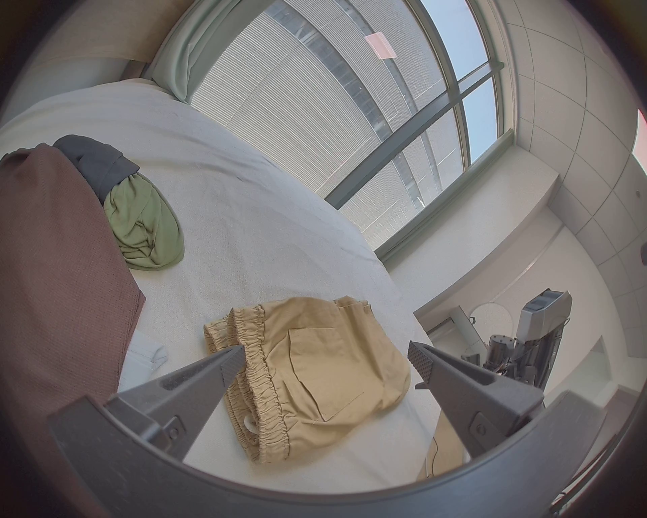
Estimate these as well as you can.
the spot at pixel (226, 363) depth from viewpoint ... 7 centimeters
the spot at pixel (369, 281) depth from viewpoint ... 76 centimeters
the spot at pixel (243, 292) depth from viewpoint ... 24 centimeters
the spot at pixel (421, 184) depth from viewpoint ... 162 centimeters
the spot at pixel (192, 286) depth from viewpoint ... 19 centimeters
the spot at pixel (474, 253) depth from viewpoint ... 153 centimeters
